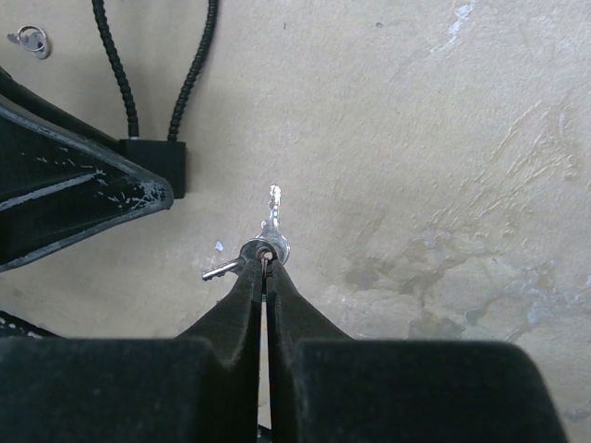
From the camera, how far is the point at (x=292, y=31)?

0.202 m

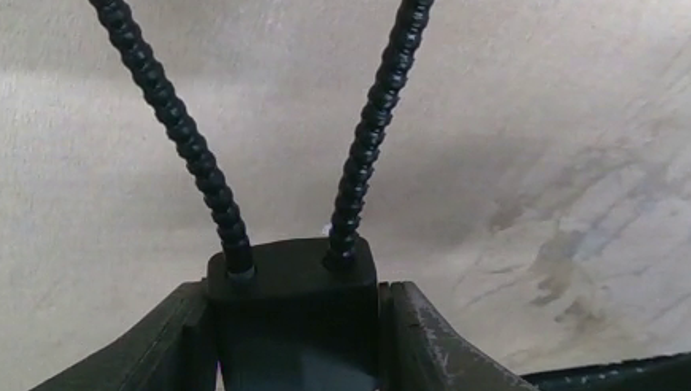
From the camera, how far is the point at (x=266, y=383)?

0.139 m

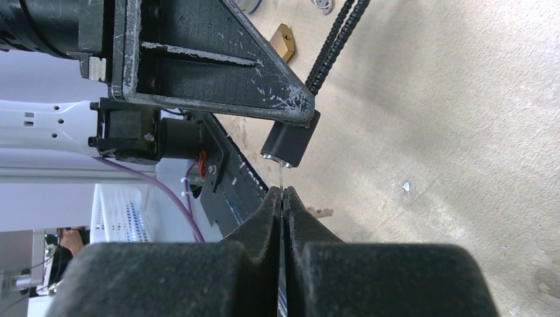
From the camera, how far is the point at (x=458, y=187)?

0.155 m

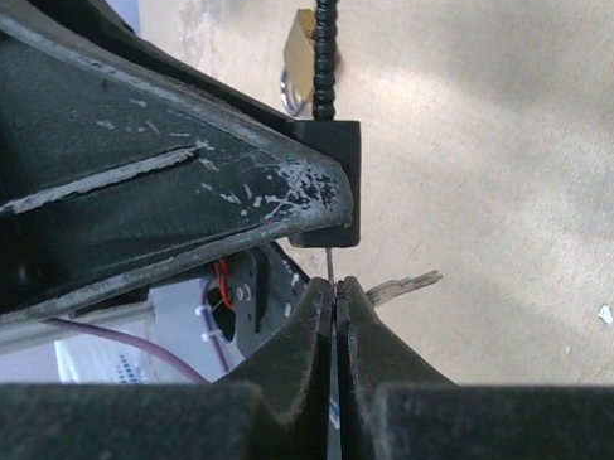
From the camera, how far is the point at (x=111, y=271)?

0.125 m

